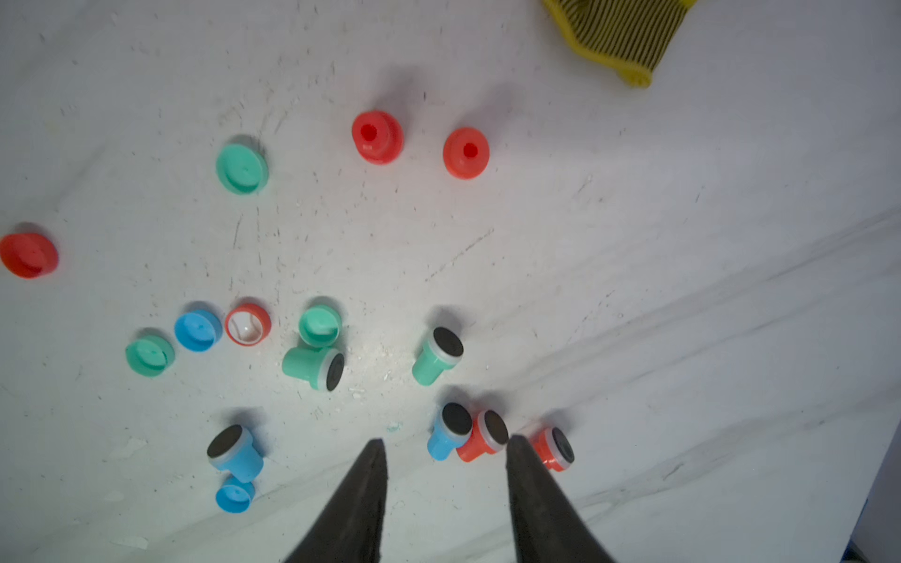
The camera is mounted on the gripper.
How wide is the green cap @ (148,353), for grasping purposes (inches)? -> Approximately 1.2 inches.
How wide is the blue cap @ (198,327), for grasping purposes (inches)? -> Approximately 1.2 inches.
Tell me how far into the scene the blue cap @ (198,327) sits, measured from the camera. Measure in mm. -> Approximately 213 millimeters.
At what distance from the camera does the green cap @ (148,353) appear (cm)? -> Approximately 21.7 centimeters.
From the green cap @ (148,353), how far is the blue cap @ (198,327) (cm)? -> Approximately 4.2 centimeters.
